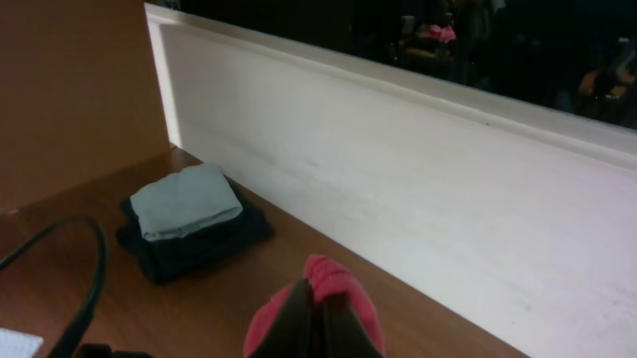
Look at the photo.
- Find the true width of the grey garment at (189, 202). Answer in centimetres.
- 19.3 centimetres
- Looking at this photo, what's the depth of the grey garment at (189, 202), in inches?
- 27.4 inches
